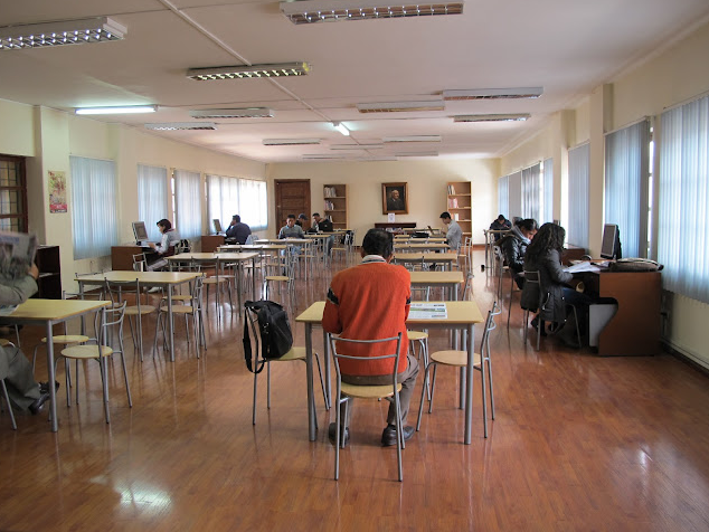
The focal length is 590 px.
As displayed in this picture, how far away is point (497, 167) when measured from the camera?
17771 millimetres

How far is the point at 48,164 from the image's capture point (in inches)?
337

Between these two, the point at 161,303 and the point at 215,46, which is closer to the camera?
the point at 215,46

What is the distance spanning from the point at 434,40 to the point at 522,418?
3.28m

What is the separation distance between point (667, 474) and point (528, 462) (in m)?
0.68

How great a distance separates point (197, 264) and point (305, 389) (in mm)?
3924

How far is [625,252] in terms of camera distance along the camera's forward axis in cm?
647

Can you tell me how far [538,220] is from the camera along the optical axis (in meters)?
11.3

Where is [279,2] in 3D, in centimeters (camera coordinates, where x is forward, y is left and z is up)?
(417, 54, 187)

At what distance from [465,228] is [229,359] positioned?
45.2 ft

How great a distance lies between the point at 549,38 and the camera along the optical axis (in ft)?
16.9

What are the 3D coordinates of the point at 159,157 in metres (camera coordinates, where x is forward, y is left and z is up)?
(11.56, 3.84, 2.15)

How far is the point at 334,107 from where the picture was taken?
339 inches

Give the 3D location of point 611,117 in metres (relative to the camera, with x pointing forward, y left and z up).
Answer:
(7.18, -3.14, 1.81)

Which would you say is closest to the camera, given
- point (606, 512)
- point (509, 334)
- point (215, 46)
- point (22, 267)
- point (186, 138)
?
point (606, 512)

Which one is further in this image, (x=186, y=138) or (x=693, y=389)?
(x=186, y=138)

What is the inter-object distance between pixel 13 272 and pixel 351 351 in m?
2.33

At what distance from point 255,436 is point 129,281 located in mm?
2489

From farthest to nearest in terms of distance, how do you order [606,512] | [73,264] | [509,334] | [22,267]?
1. [73,264]
2. [509,334]
3. [22,267]
4. [606,512]

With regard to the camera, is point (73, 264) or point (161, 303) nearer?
point (161, 303)

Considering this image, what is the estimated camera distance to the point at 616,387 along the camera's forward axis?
4412 millimetres

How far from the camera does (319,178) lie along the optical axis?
1866 cm

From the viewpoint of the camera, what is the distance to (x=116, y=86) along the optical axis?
6.97 m
